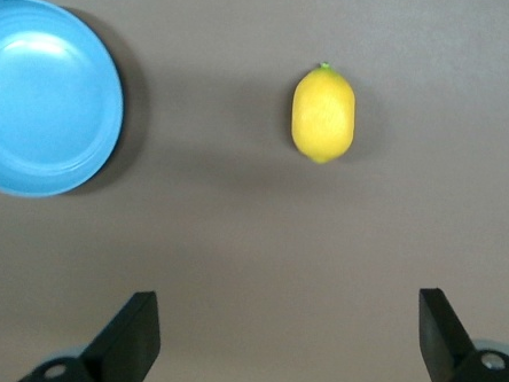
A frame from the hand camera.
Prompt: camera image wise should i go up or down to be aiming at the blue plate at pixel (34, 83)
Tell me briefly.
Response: The gripper should go up.

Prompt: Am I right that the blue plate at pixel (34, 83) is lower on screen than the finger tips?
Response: No.

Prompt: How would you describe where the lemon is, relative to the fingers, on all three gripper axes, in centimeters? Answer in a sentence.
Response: Travel 1.6 cm to the right, 4.7 cm up and 23.0 cm forward.

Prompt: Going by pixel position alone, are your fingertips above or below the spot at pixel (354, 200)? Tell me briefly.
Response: The fingertips appear below the spot at pixel (354, 200) in the image.

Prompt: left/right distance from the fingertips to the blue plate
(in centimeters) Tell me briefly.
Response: Maybe 27.6 cm to the left.

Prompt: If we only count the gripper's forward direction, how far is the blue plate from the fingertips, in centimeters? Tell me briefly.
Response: Something like 29.7 cm.

